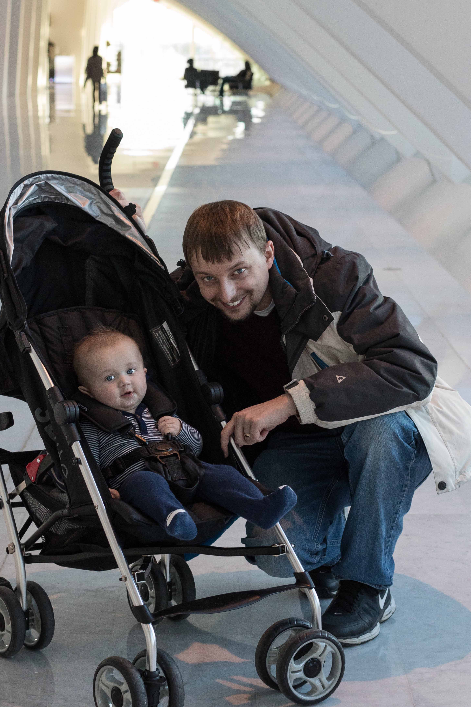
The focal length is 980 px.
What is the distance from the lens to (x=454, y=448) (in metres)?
2.51

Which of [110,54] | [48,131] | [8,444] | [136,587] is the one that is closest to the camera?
[136,587]

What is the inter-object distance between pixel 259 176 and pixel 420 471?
9895 millimetres

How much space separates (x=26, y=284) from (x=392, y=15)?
2395 mm

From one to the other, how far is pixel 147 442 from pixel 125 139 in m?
14.8

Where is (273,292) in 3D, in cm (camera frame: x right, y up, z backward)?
(10, 16, -252)

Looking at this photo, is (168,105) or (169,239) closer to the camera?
(169,239)

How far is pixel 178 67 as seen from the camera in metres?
71.9

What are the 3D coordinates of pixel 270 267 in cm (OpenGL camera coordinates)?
(9, 22, -252)

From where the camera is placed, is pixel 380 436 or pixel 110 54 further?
pixel 110 54

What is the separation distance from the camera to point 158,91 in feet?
129

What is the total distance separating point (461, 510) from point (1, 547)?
155 centimetres

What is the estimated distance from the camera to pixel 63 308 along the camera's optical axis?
2840 mm

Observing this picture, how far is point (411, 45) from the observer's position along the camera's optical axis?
442 centimetres

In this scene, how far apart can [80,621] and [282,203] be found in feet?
25.5

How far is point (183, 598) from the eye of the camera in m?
2.74

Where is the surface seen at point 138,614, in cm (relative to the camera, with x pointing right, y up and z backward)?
(-21, -58, -217)

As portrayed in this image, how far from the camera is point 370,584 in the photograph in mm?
2565

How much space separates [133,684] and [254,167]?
11.5 meters

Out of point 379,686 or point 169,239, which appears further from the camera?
point 169,239

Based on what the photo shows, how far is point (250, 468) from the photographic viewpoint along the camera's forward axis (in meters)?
2.55

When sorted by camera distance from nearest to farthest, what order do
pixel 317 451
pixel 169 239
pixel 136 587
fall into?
pixel 136 587 < pixel 317 451 < pixel 169 239

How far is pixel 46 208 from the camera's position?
110 inches
